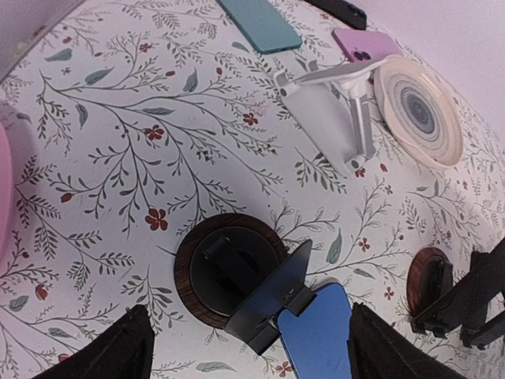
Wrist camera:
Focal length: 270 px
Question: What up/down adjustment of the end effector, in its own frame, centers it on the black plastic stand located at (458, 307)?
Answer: 11 centimeters down

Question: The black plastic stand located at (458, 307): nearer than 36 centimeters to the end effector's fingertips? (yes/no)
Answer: Yes

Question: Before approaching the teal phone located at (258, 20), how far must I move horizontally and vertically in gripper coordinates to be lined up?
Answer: 1 centimeter right / 15 centimeters up

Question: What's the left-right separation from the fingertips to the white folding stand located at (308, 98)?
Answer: 6 centimeters right

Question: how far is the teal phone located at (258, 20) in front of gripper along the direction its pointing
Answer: Approximately 29 centimeters

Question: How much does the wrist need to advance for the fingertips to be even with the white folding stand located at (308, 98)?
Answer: Approximately 22 centimeters

